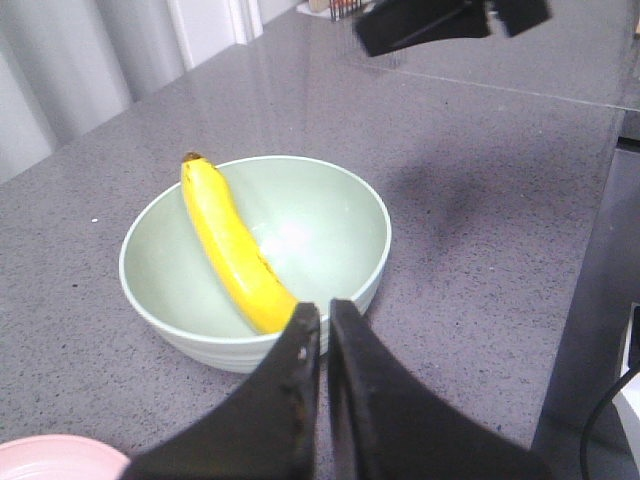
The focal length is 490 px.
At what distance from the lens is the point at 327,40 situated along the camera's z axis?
891mm

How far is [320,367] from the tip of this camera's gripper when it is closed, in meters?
0.020

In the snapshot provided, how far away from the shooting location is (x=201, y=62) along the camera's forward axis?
32.55 inches

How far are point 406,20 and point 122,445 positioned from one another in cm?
33.0

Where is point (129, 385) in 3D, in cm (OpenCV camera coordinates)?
(-14.4, 12.5, 37.5)

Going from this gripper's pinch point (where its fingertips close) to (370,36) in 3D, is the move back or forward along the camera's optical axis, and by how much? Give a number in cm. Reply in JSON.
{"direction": "forward", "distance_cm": 17.6}

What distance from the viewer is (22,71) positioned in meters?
0.605

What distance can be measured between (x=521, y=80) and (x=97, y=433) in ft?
2.271

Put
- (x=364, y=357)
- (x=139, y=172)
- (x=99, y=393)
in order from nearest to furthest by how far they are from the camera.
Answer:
1. (x=364, y=357)
2. (x=99, y=393)
3. (x=139, y=172)

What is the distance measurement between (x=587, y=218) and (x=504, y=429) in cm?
26.0

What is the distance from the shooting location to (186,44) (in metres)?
0.786

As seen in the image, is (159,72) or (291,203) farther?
(159,72)

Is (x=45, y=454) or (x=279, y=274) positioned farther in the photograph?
(x=279, y=274)

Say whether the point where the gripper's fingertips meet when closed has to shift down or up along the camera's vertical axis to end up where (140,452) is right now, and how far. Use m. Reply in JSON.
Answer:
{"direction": "down", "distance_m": 0.124}

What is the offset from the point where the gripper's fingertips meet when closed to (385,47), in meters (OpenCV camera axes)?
(0.039, -0.136, 0.178)

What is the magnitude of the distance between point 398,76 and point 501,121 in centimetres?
19.1

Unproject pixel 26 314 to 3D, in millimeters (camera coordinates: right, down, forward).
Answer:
(-255, 82, 431)

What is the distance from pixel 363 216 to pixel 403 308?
0.292ft

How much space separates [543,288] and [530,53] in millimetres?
518

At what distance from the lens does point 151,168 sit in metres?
0.599

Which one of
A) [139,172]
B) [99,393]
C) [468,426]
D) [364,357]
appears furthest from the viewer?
[139,172]

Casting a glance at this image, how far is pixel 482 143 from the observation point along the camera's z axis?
616 millimetres

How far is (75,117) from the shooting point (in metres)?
0.688

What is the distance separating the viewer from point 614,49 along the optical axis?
2.628ft

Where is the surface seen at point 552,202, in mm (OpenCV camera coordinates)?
(244, -19, 523)

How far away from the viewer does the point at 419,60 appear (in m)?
0.808

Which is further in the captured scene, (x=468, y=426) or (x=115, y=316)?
(x=115, y=316)
